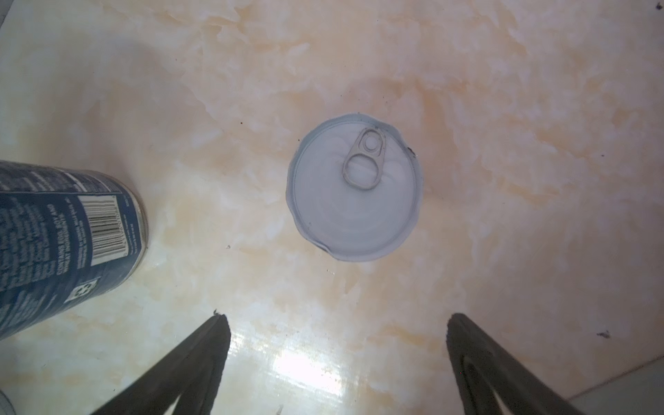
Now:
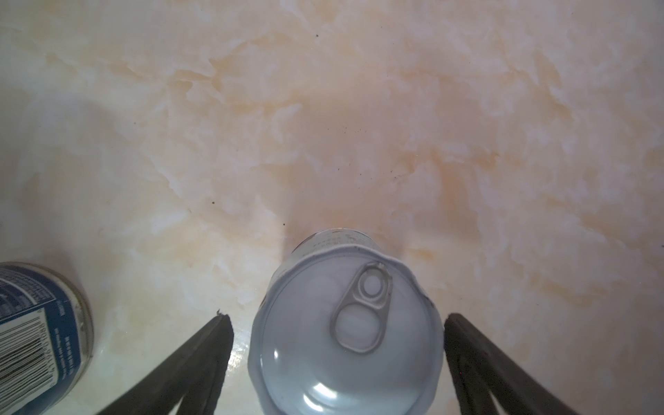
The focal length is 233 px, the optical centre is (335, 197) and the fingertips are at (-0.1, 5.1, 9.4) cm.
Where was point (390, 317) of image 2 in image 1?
[385, 165]
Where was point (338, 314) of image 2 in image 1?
[348, 162]
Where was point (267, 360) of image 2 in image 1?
[299, 198]
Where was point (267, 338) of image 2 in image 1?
[298, 181]
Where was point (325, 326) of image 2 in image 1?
[338, 171]
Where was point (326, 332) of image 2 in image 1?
[339, 175]
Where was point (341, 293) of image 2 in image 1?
[350, 148]
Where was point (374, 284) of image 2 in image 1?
[373, 142]
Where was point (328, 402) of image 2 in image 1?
[342, 224]
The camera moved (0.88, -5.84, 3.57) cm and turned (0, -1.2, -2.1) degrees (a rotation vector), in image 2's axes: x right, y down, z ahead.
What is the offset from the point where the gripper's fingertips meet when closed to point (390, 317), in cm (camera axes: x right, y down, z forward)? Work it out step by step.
Match in image 1: (385, 165)
Lens distortion: small
Without the rotation = (385, 165) rotated by (0, 1.2, 2.1) degrees = (391, 167)
Disparity in y = 167 - 317 = -150 px
Pixels from centre = 167 - 197 = -30 px
Depth = (focal length · move down - pixels from centre · move ahead) / disparity = (233 · (-5.84) - (-30) · 3.57) / (-150) = (-1360.72 - (-107.1)) / (-150) = -1253.62 / (-150) = 8.4 cm
Right of the camera ≈ 2.0 cm
Down from the camera ≈ 4.0 cm
Offset = (right, down, depth) - fingertips = (2.0, 4.0, 8.4) - (-0.1, 5.1, 9.4) = (2.1, -1.1, -1.0) cm
Would closing now pinch that exact spot? maybe
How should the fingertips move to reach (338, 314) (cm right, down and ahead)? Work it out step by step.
Match in image 1: (348, 162)
Lens distortion: small
Without the rotation = (348, 162) rotated by (0, 1.2, 2.1) degrees = (354, 163)
Disparity in y = 163 - 314 = -151 px
Pixels from centre = 163 - 197 = -34 px
Depth = (focal length · move down - pixels from centre · move ahead) / disparity = (233 · (-5.84) - (-34) · 3.57) / (-151) = (-1360.72 - (-121.38)) / (-151) = -1239.34 / (-151) = 8.2 cm
Right of the camera ≈ 0.1 cm
Down from the camera ≈ 3.9 cm
Offset = (right, down, depth) - fingertips = (0.1, 3.9, 8.2) - (-0.1, 5.1, 9.4) = (0.2, -1.2, -1.2) cm
Would closing now pinch that exact spot? maybe
